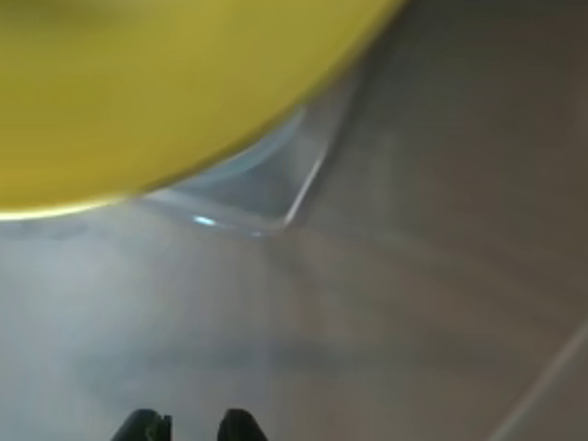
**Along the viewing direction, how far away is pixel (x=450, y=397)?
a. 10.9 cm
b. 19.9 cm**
b

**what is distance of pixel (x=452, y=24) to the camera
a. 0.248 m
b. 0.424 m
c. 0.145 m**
c

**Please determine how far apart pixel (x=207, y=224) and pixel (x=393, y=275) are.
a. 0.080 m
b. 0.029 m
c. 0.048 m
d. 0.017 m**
c

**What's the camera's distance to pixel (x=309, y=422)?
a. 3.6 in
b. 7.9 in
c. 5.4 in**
b

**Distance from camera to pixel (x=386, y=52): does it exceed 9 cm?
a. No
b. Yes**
b

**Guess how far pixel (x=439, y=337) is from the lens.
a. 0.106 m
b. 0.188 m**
b

